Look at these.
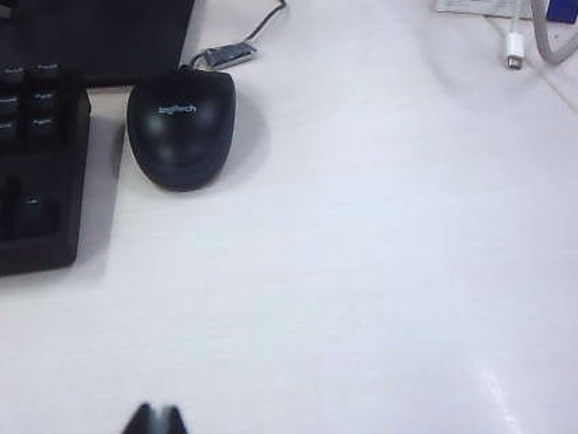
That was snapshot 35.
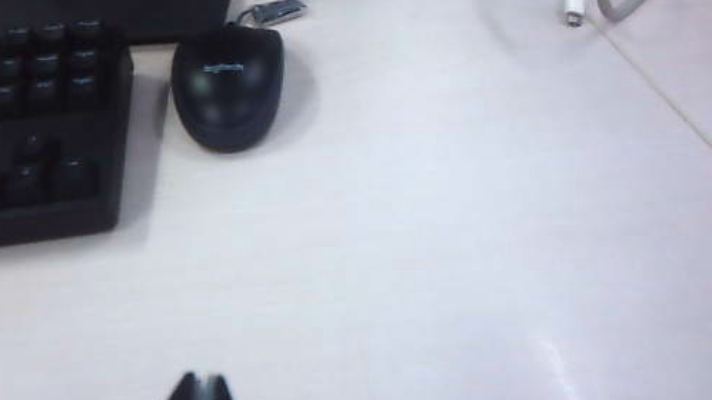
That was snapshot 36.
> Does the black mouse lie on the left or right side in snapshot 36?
left
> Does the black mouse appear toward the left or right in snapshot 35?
left
